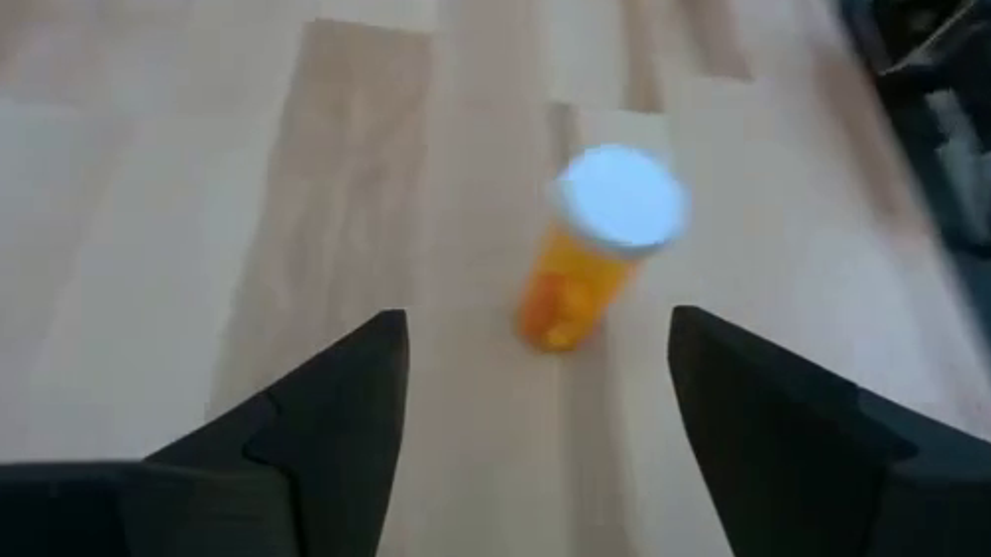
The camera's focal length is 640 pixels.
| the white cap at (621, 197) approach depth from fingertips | 1.3 inches |
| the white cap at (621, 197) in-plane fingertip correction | right 0.8 inches; up 0.6 inches |
